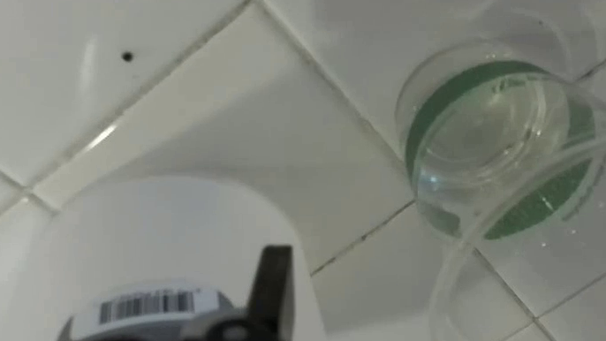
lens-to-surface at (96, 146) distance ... 24.3 cm
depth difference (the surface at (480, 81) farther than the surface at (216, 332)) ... 9.4 cm
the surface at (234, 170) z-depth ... 25.7 cm
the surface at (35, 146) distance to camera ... 24.0 cm
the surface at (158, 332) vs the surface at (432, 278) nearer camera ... the surface at (158, 332)
